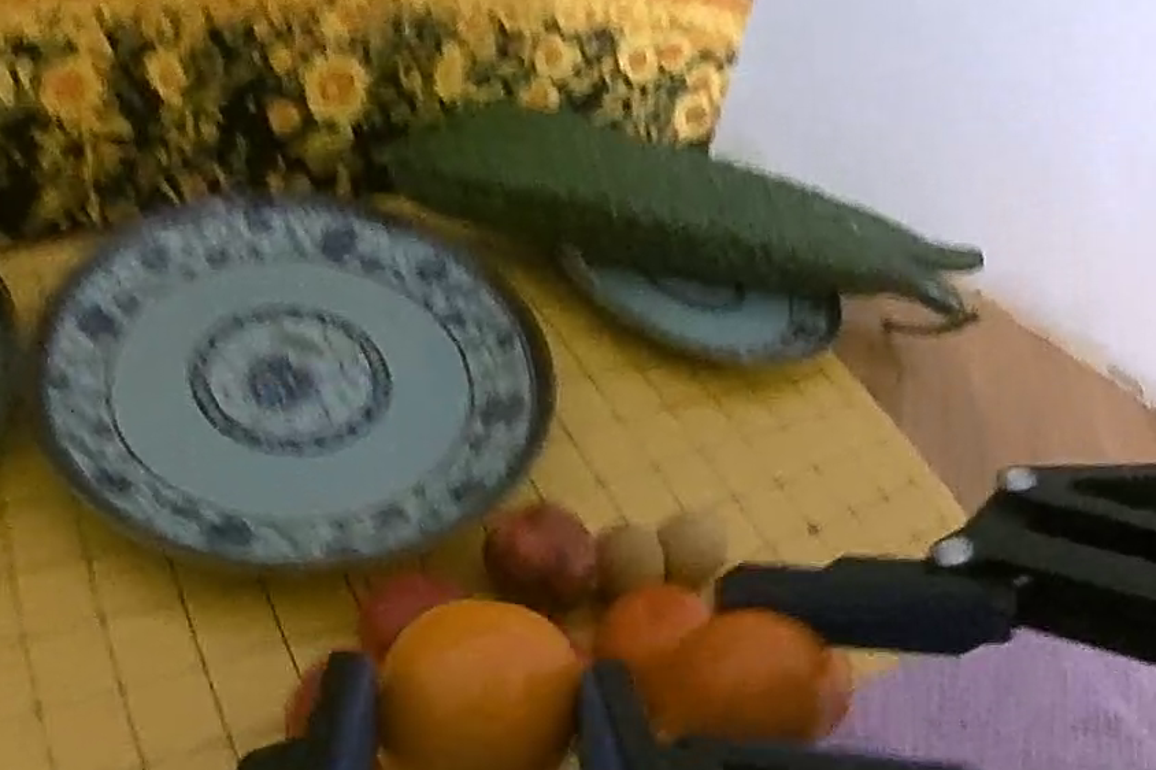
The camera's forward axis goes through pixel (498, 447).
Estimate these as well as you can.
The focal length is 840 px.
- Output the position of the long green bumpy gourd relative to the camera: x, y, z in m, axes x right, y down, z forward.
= [0.028, -0.112, 0.311]
